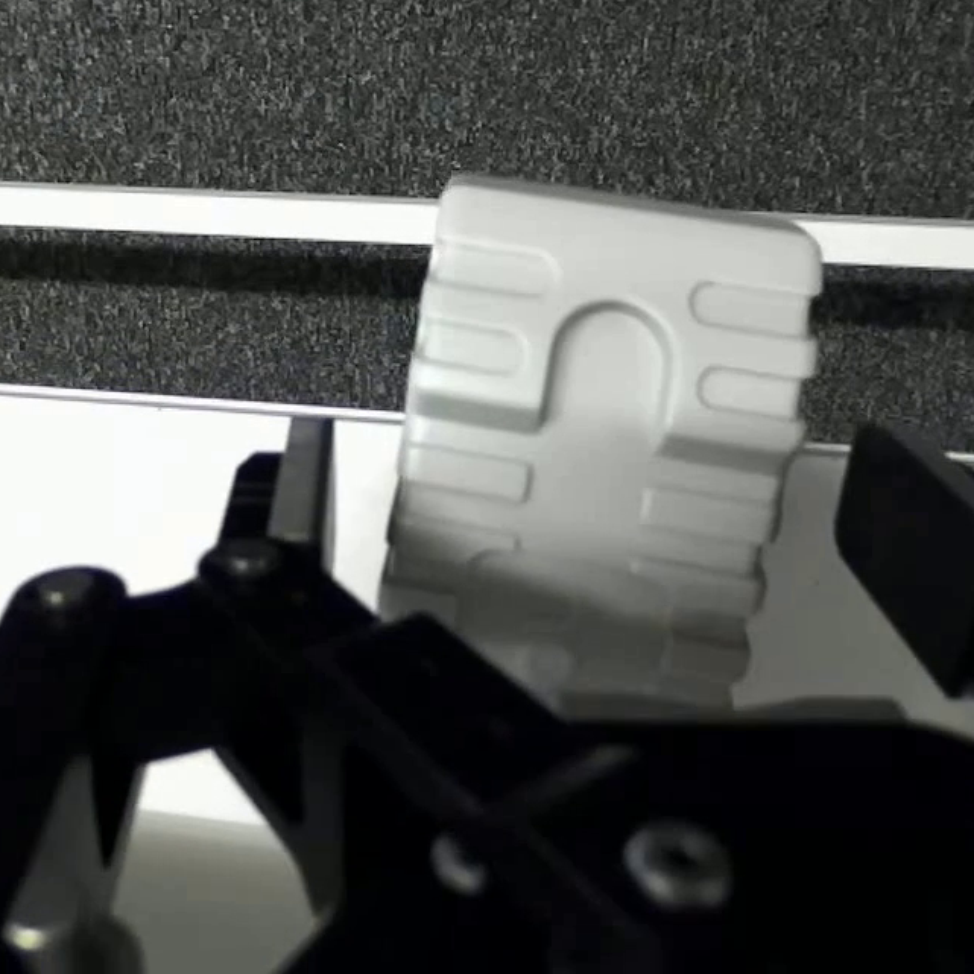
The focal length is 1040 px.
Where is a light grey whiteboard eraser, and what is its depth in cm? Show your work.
Pixel: (611, 383)
Endpoints: (406, 421), (786, 477)
Span in pixels = √((786 - 406)² + (477 - 421)²) = 384 px
Actual span ≈ 5.5 cm
Distance = focal length · actual span / span in pixels = 1040 · 5.5 / 384 = 14.9 cm
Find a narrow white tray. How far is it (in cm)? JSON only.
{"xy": [140, 474], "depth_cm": 23.7}
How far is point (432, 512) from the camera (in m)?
0.153
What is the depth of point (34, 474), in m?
0.241
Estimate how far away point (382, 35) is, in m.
0.813
